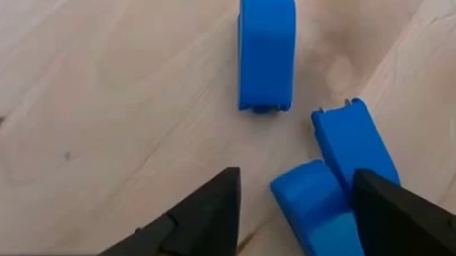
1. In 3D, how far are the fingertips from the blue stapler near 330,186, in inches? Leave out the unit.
0.3
